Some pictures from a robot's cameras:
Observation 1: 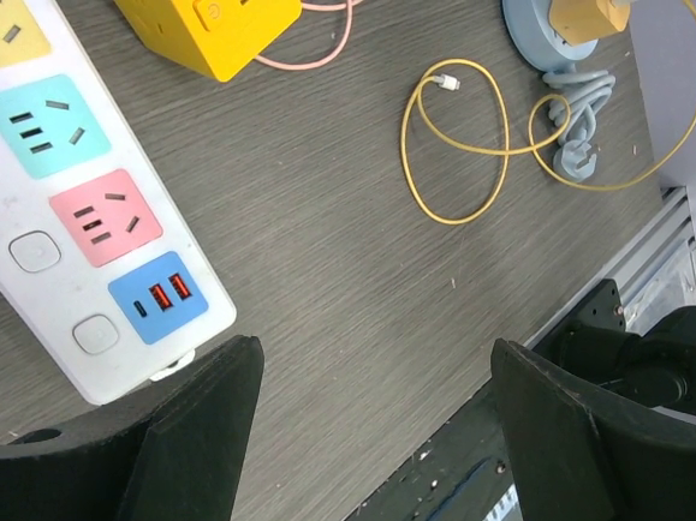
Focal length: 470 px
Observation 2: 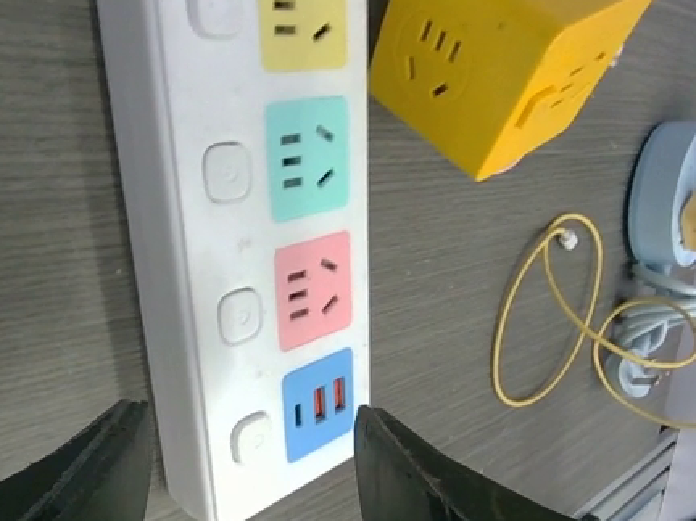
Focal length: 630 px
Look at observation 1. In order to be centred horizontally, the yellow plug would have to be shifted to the left.
